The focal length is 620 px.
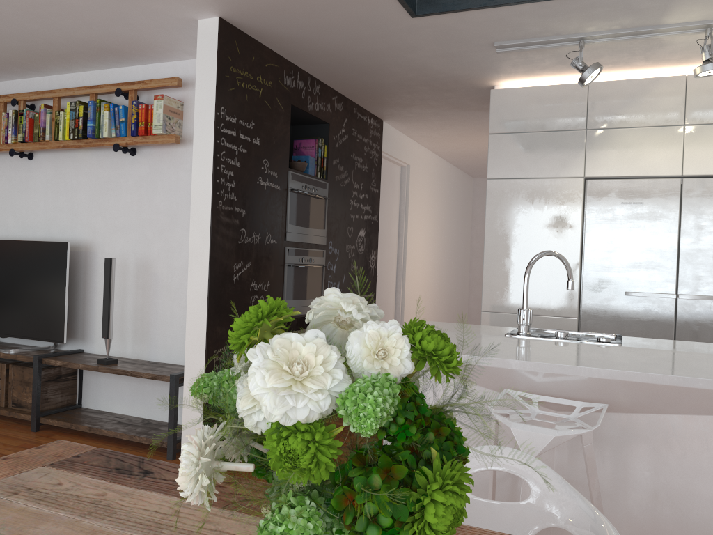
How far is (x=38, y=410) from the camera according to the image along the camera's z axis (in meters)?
4.11

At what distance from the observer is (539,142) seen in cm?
412

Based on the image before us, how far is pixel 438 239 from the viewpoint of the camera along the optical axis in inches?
291

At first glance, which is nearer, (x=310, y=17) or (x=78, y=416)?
(x=310, y=17)

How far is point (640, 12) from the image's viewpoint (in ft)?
10.1

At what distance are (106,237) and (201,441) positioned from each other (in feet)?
13.3

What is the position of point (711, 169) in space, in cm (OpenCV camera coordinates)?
(214, -59, 372)

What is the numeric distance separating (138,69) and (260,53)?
1.08 m

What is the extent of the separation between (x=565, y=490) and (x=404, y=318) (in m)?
4.76

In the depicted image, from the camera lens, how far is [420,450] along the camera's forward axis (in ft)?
2.23

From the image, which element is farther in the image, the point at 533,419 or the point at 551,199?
the point at 551,199

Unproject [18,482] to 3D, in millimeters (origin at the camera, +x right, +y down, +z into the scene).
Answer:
(-686, 436, 1253)

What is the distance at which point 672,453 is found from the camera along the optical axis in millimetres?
2155

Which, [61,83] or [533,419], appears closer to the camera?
[533,419]

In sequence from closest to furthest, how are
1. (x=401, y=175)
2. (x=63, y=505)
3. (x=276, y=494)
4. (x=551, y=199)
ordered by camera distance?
(x=276, y=494) < (x=63, y=505) < (x=551, y=199) < (x=401, y=175)

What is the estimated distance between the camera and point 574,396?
89.3 inches

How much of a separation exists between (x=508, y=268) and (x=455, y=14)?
1736mm

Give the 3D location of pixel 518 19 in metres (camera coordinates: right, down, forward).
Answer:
(0.84, -1.29, 3.21)

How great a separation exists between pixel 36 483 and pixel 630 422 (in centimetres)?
190

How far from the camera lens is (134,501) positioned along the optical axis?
3.88 ft

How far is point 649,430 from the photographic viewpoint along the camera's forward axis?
219 cm

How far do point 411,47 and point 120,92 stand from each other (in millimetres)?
1954

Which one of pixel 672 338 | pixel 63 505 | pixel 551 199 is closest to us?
pixel 63 505
